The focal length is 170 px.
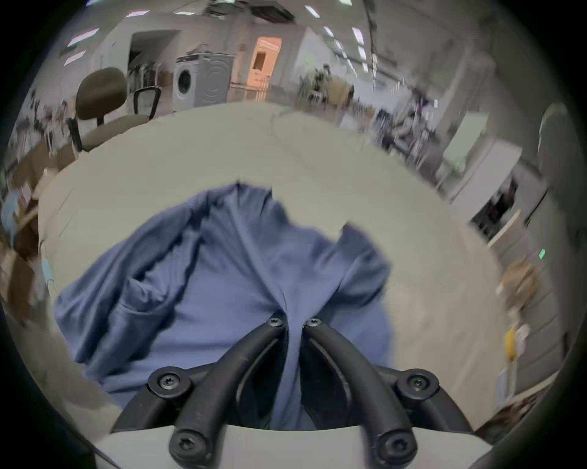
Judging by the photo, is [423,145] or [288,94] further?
[288,94]

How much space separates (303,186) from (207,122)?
400 mm

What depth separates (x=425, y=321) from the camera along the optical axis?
202mm

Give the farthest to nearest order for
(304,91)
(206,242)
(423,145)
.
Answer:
1. (304,91)
2. (423,145)
3. (206,242)

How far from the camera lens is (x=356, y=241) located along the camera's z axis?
20.2 centimetres

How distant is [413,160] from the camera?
3.425 m

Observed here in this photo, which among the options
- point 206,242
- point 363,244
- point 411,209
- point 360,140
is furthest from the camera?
point 360,140

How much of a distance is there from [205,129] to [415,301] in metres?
0.610

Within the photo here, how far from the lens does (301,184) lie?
1.022 ft

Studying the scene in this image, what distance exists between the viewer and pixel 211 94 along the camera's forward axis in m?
1.541

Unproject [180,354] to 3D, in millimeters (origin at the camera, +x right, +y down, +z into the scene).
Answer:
(-91, 96, 99)

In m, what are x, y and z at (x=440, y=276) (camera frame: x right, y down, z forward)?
(0.318, 0.090, 0.283)

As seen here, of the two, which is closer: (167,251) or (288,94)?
(167,251)

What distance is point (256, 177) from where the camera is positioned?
0.946 feet

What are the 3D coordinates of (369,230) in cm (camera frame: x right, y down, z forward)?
(13.3, -0.8, 28.6)

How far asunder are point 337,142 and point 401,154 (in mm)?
3294

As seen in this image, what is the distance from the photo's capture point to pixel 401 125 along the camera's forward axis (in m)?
2.890

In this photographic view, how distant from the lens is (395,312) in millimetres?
198

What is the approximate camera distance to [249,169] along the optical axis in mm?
300

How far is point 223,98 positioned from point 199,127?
2.169 metres

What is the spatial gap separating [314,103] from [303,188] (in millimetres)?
5808

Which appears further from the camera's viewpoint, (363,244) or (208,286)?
(363,244)

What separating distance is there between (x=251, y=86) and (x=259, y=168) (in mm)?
7066
